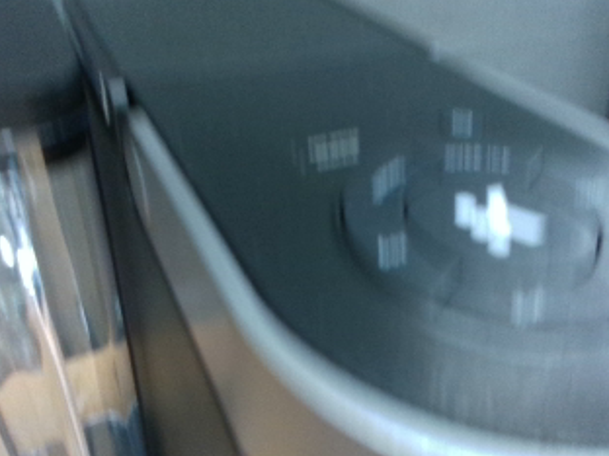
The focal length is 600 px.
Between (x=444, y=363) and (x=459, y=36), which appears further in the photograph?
(x=459, y=36)

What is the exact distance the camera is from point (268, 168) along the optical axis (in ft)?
0.468

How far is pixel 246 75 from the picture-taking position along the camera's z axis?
193 mm

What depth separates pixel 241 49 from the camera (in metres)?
0.213

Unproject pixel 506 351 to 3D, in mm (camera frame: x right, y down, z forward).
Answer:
(33, 20, 96)

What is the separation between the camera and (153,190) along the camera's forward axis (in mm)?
151

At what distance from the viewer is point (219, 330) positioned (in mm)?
118

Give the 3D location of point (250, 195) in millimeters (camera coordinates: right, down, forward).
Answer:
(-12, -7, 132)

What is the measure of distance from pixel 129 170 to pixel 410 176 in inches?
3.35

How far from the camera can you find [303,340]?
97 millimetres

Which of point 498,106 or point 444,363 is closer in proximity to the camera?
point 444,363

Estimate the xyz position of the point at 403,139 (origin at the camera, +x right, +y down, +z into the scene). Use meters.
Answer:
(0.026, -0.023, 0.156)

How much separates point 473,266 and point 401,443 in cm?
4.2

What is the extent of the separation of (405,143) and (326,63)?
64 millimetres

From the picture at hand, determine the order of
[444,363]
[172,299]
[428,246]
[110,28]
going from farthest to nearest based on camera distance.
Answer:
[110,28] > [172,299] > [428,246] > [444,363]

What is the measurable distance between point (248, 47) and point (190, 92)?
4.6cm

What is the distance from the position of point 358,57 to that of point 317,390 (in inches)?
5.83

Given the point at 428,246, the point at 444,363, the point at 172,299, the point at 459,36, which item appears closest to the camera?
the point at 444,363

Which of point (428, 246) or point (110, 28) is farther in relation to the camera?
point (110, 28)

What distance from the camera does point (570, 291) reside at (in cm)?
10.9

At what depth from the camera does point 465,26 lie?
0.581 m

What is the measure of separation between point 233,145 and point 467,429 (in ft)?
0.305

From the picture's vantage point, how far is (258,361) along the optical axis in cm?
10.1
